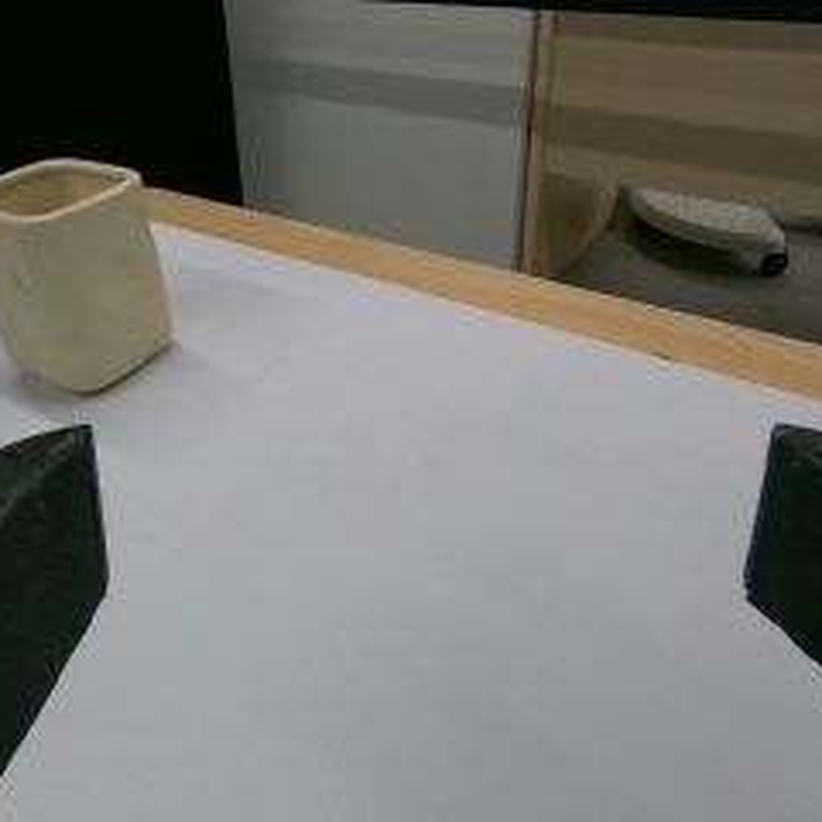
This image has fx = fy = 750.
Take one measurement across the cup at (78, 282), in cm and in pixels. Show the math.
Real size ≈ 13.2 cm
Edge pixels: (35, 165), (115, 380)
Size in the image = √((115 - 35)² + (380 - 165)²) = 229 px
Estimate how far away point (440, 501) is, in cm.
33.8
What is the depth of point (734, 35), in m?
1.193
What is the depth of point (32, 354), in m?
0.414
